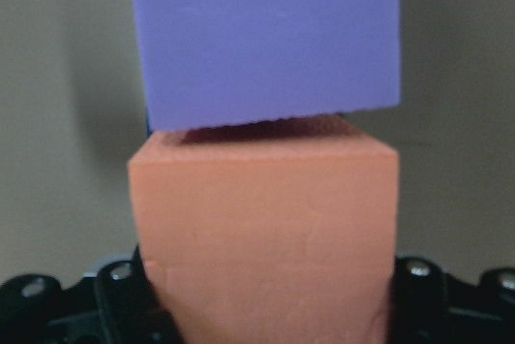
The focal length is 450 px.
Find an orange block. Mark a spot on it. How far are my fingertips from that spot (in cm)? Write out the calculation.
Where the fingertips would meet: pixel (256, 225), depth ≈ 15.9 cm
Orange block: pixel (266, 221), depth ≈ 9.8 cm
Forward = object depth - fingertip depth = 9.8 - 15.9 = -6.1 cm
Right of the fingertips ≈ -0.2 cm
Down from the fingertips ≈ -1.6 cm
Distance = sqrt(forward^2 + right^2 + down^2) = sqrt((-6.1)^2 + (-0.2)^2 + (-1.6)^2) = 6.3 cm
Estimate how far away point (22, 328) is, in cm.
8.9
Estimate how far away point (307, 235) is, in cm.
9.8
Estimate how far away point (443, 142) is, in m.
0.17
